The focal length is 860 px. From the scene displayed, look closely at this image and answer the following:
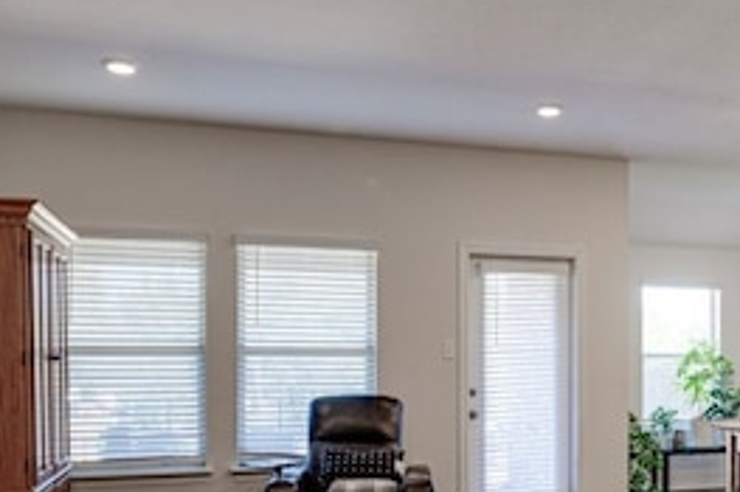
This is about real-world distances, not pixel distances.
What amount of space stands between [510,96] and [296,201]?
1648mm

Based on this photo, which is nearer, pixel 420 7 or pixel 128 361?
pixel 420 7

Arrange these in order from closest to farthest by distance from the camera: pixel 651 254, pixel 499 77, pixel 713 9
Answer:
pixel 713 9 → pixel 499 77 → pixel 651 254

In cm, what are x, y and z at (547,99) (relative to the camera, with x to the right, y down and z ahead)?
(98, -79, 476)

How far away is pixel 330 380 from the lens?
18.6ft

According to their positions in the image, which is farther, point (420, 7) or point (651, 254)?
point (651, 254)

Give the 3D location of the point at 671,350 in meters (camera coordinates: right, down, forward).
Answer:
(2.95, 1.01, 8.08)

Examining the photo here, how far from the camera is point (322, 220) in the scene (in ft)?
18.8

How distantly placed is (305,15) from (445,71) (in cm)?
86

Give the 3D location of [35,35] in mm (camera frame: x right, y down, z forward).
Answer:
(-1446, -904, 4263)

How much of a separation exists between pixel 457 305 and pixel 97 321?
2.23m

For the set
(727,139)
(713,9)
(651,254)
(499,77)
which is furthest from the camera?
(651,254)

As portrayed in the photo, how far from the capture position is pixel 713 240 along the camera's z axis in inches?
322

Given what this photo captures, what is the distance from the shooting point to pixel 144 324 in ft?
18.1

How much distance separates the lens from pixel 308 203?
5740 millimetres

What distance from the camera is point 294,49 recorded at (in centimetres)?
422

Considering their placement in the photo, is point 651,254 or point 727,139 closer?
point 727,139

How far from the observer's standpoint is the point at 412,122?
539 centimetres

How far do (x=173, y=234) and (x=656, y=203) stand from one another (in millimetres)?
4192

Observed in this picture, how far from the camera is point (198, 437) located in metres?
5.49

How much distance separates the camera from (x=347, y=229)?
5.76m

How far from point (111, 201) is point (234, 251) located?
76 cm

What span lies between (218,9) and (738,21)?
2.16 meters
